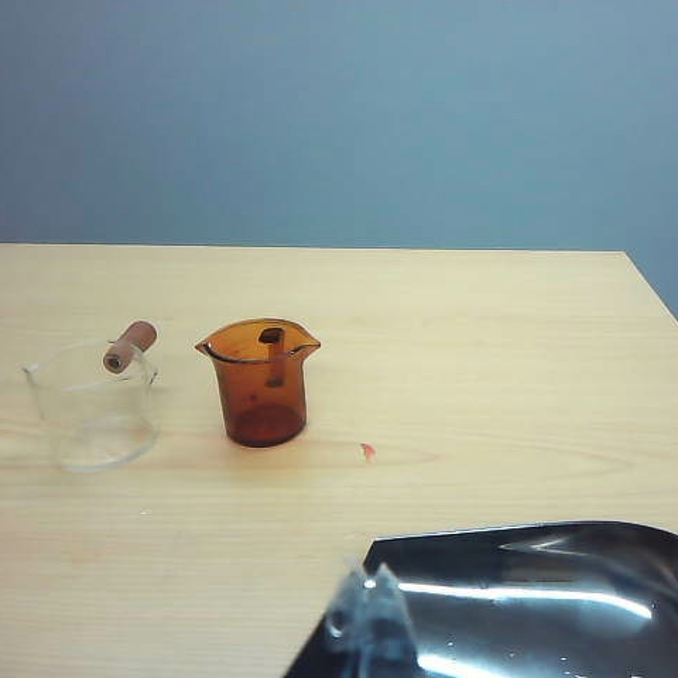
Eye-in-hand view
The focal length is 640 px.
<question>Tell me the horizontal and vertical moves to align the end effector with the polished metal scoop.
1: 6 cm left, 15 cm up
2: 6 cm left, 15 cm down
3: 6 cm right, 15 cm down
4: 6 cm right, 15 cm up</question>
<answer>3</answer>
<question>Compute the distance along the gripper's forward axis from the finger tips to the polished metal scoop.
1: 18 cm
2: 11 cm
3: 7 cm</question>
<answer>2</answer>
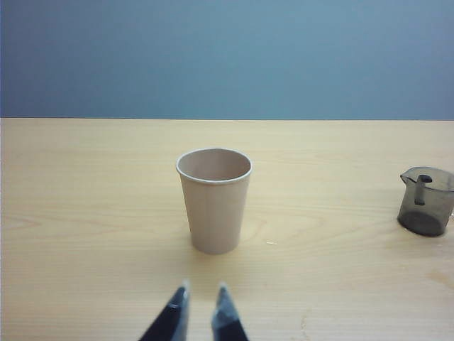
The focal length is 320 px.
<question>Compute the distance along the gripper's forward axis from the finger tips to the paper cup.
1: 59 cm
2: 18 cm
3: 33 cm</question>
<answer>2</answer>
